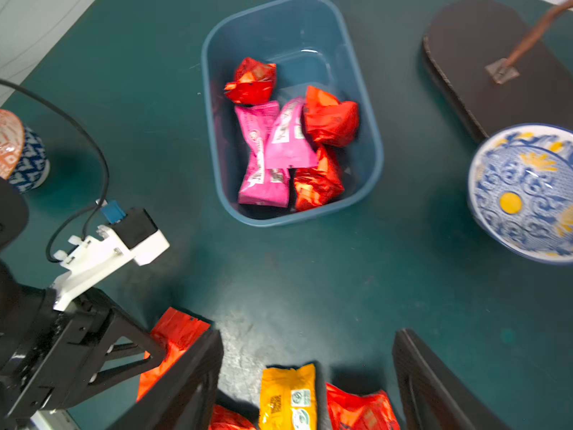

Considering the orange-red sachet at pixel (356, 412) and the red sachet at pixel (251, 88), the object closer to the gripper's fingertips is the orange-red sachet.
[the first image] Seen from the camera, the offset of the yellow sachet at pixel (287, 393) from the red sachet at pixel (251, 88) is 45 mm right, 298 mm down and 63 mm back.
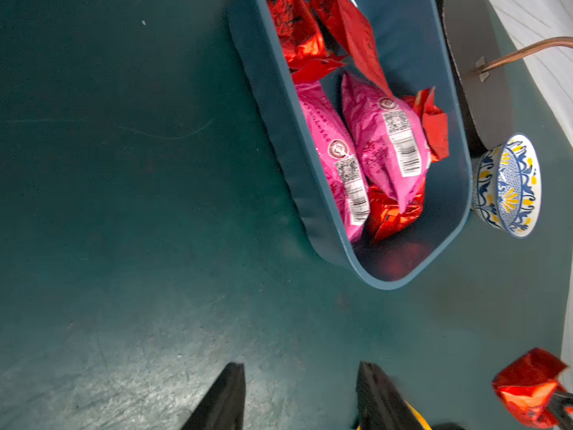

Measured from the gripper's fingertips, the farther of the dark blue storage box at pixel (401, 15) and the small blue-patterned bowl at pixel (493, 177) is the small blue-patterned bowl.
